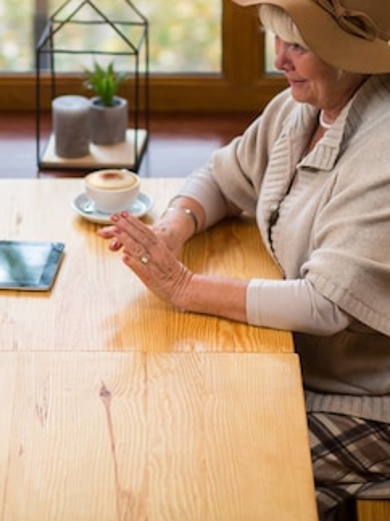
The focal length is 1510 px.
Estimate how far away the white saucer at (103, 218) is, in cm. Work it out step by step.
Opposite edges: (72, 206), (152, 207)
True size ≈ 14.9 cm
Apparent size = √((152 − 72)² + (207 − 206)²) = 80 px
Distance from the camera = focal length × true size / apparent size = 1510 × 14.9 / 80 = 281.2 cm
